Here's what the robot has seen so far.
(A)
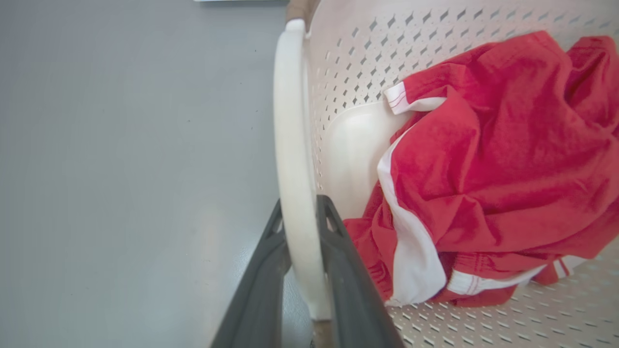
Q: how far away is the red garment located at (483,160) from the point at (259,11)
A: Roughly 45.0 cm.
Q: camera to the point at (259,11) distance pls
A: Roughly 42.6 cm from the viewpoint.
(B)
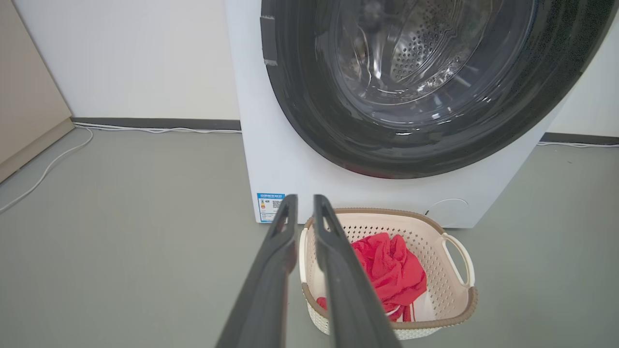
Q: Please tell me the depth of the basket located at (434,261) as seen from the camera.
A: 49.2 cm.
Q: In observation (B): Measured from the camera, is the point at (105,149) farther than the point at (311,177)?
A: yes
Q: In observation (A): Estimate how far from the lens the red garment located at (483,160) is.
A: Around 17.5 cm.
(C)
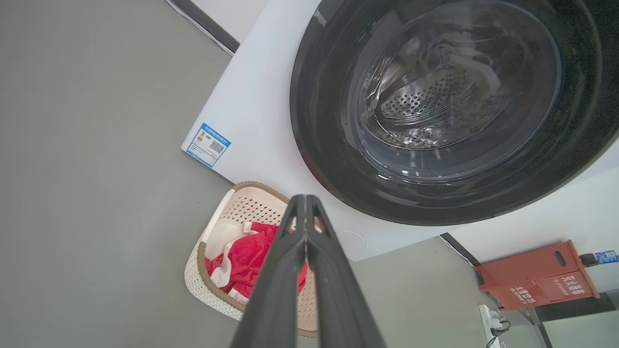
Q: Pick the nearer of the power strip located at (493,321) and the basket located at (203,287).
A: Should be the basket.
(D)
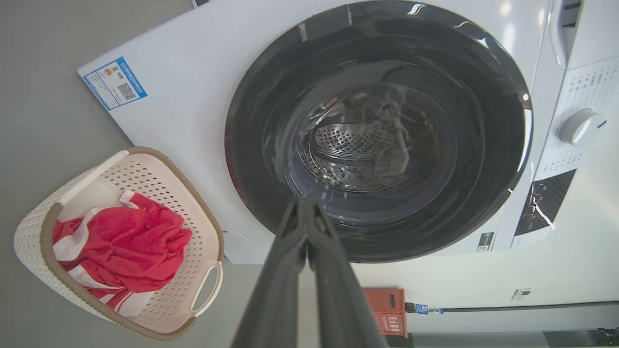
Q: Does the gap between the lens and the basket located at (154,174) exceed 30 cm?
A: yes
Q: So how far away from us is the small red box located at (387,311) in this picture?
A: 167.4 cm.
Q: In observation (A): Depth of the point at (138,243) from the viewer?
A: Close to 33.2 cm.
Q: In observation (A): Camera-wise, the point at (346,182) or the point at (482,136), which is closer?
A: Should be the point at (482,136).
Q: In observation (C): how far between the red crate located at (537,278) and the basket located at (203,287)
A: I'd say 183.6 cm.
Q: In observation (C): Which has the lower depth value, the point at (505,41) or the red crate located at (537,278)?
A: That would be the point at (505,41).
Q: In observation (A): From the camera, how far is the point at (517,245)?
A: 14.8 cm from the camera.
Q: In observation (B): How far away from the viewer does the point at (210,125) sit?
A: The point at (210,125) sits about 108.1 cm away.
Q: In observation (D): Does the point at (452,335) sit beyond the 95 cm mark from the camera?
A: yes
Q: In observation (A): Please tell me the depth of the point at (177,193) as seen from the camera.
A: Roughly 35.7 cm from the viewpoint.
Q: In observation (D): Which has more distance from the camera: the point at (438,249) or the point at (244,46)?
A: I think the point at (438,249).
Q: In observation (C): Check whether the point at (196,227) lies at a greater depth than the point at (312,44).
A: yes
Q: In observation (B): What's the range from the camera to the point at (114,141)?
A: I'd estimate 100.2 cm.
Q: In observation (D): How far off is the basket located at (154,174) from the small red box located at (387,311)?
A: Around 176.1 cm.
